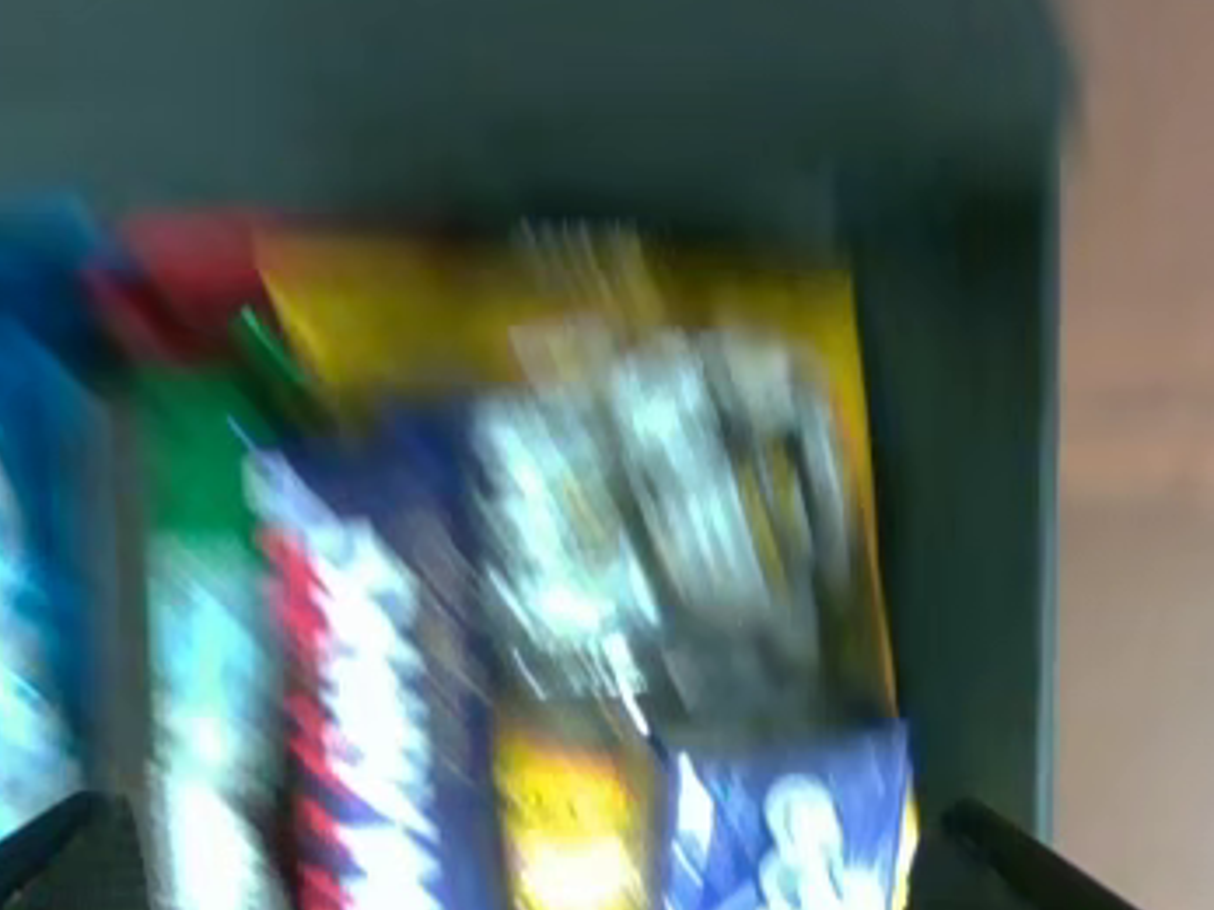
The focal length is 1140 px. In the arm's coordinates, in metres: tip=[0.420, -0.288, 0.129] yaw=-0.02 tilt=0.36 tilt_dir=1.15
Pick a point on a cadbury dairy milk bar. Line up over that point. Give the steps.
Cadbury dairy milk bar: at (362, 505)
Where the gripper would land: (437, 623)
Gap right in the picture ≈ -0.010 m
Gap up in the picture ≈ 0.017 m
Picture right, in the arm's axes = (cos(yaw), sin(yaw)) = (cos(-0.02), sin(-0.02)) = (1.000, -0.020)
Picture up, in the arm's axes = (-sin(yaw), cos(yaw)) = (0.020, 1.000)
Move = gap right × picture right + gap up × picture up = -0.010 × (1.000, -0.020) + 0.017 × (0.020, 1.000) = (-0.010, 0.017) m
Target = tip + move = (0.420, -0.288) + (-0.010, 0.017) = (0.410, -0.271) m
Distance to move = √((-0.010)² + 0.017²) = 0.01972 m
Lined up to begin with (within 0.02 m)? 0.01972 < 0.02, so yes
